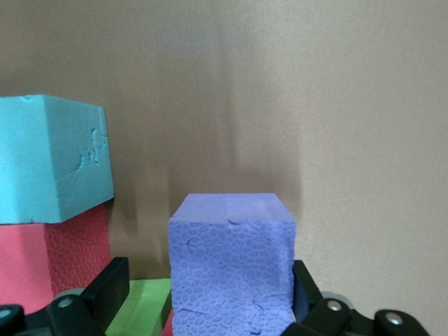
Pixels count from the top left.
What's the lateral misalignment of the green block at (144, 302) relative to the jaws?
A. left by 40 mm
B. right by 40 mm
A
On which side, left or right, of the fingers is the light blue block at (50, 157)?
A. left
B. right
A
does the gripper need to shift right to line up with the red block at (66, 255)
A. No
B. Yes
A
